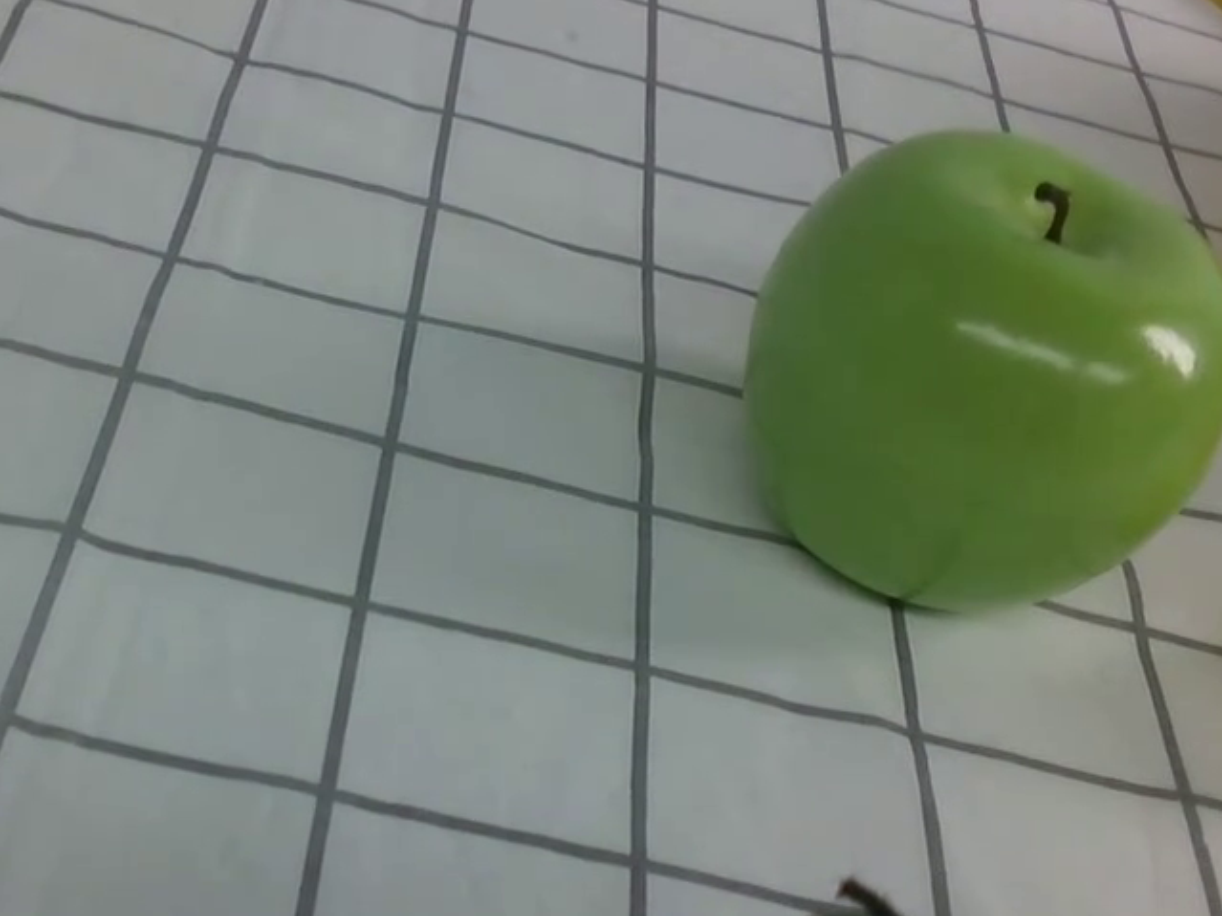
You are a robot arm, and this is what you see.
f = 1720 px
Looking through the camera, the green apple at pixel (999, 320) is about 271mm away.
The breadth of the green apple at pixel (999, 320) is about 79mm.
